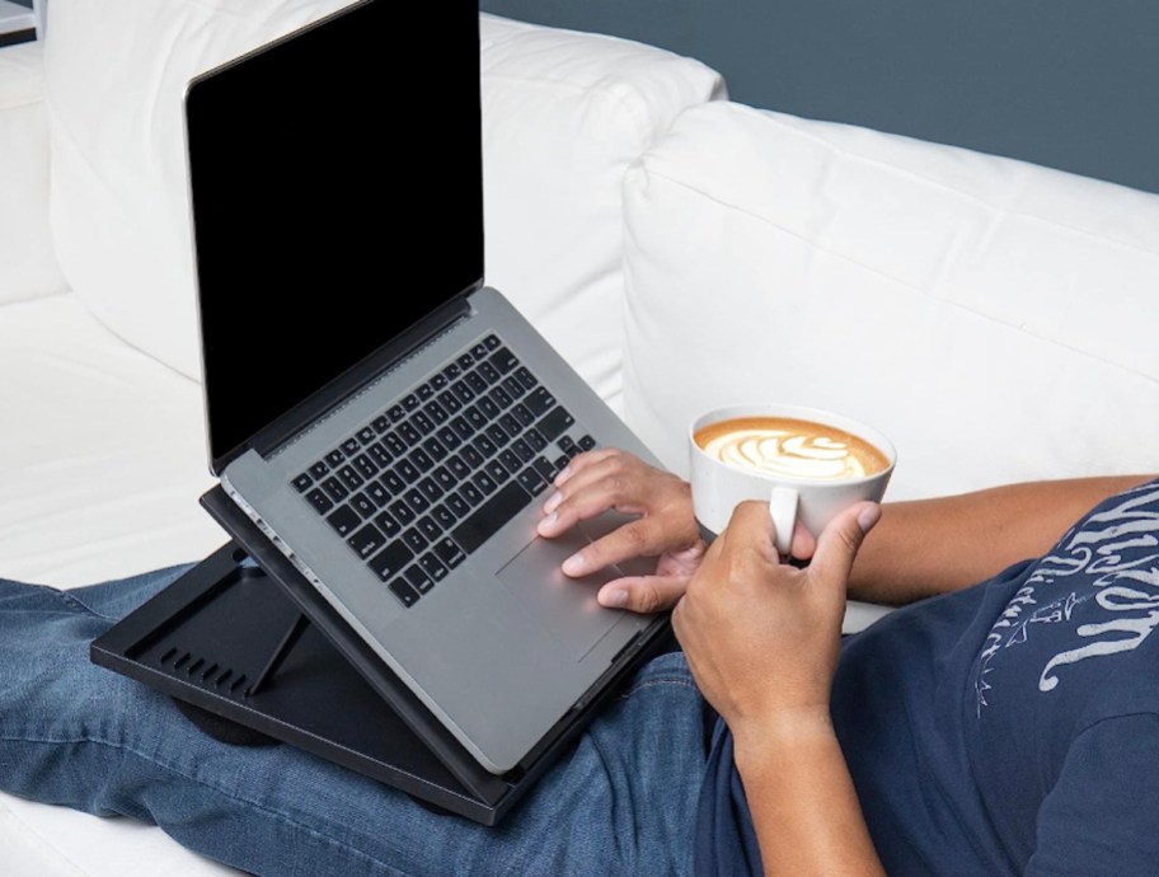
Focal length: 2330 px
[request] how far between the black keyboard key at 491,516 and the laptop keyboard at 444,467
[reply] The Euclidean distance from the black keyboard key at 491,516 to the laptop keyboard at 444,467 measures 4 centimetres.
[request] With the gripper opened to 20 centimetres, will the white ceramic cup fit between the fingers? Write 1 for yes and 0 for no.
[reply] 1
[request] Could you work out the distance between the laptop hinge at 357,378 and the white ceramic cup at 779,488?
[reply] The direct distance between the laptop hinge at 357,378 and the white ceramic cup at 779,488 works out to 34 centimetres.
